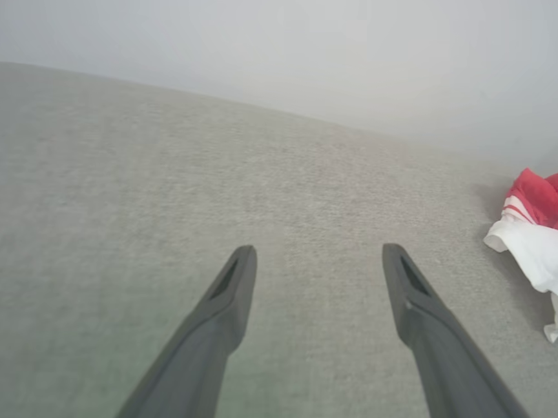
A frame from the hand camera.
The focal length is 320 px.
What's the range from the camera to the spot at pixel (x=165, y=98)? (Unit: cm) Number only.
30.4
What's the range from the camera to the spot at pixel (x=289, y=349)? (Unit: cm) Number only.
16.0
What's the range from the camera to the spot at pixel (x=150, y=250)? (Unit: cm) Number only.
18.5
What's the range from the camera to the spot at pixel (x=425, y=164)? (Unit: cm) Number only.
32.3
What's the range from the camera to the spot at pixel (x=110, y=349)? (Unit: cm) Number only.
14.9
